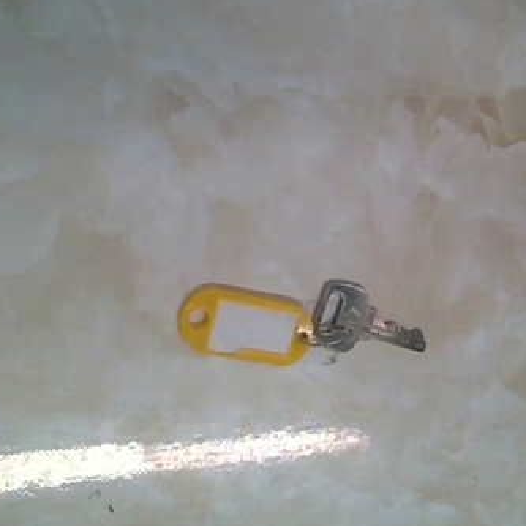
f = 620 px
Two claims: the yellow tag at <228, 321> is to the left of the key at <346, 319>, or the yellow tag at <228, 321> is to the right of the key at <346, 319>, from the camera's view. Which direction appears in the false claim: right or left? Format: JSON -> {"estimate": "right"}
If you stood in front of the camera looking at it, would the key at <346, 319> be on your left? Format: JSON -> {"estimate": "yes"}
